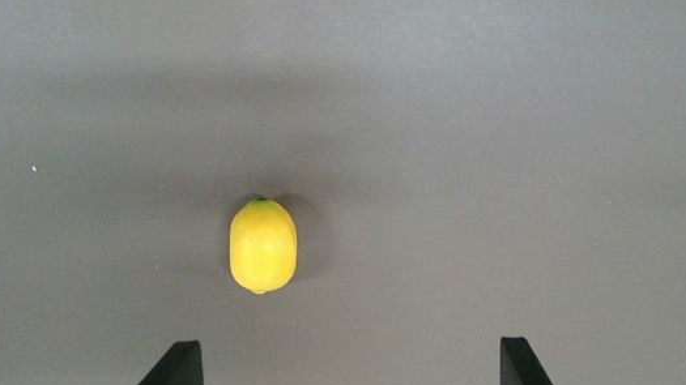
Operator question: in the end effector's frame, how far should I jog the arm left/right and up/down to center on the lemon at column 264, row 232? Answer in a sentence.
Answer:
The gripper should go 9.1 cm to the left and 3.3 cm down.
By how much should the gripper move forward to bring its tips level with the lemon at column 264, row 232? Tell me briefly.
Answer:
27.6 cm ahead.
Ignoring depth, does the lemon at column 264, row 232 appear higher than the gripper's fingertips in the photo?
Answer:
Yes.
